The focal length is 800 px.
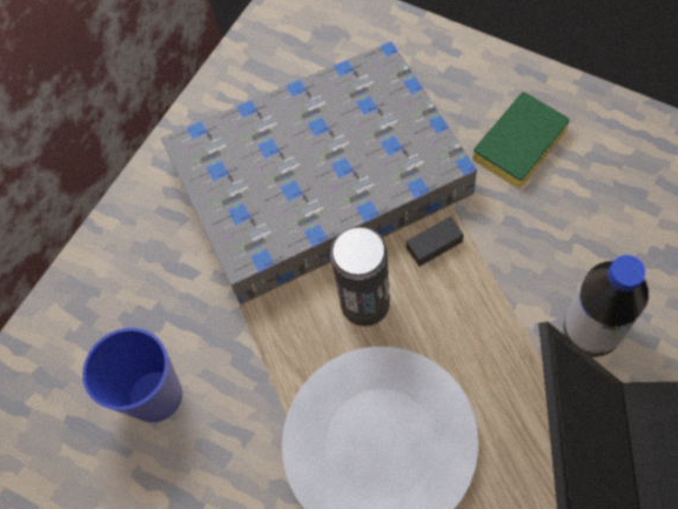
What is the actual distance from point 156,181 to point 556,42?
4.095 ft

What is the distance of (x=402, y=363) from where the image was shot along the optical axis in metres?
0.81

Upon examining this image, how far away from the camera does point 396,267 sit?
34.41 inches

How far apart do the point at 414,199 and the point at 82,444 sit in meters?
0.42

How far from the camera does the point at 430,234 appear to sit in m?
0.86

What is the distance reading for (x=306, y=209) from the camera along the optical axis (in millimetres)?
850

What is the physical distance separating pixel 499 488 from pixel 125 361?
0.39m

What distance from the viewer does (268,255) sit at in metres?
0.83

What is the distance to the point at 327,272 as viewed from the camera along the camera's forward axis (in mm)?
878

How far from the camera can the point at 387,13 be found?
1028mm

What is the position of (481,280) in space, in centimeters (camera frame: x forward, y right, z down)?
(86.0, 15.4, 2.8)

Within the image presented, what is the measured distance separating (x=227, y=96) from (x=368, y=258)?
0.36 meters

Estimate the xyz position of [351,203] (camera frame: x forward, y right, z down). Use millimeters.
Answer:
(849, 14, -53)

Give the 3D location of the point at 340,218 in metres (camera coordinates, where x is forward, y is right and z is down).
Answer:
(0.843, 0.001, -0.038)

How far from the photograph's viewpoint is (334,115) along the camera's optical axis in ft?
2.95

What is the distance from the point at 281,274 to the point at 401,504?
26.4cm

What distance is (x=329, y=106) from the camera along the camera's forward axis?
90.4 centimetres
